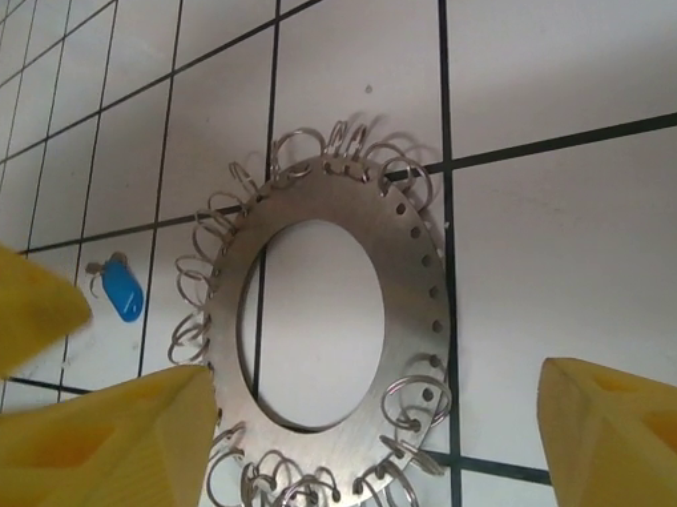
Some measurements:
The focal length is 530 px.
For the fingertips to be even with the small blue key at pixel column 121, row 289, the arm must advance 0.191 m.
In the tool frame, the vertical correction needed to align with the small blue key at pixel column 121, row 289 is 0.120 m down.
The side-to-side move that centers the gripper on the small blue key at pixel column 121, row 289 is 0.149 m left.
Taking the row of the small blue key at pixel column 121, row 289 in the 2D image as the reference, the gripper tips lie below it.
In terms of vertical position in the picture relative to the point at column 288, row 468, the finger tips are further up.
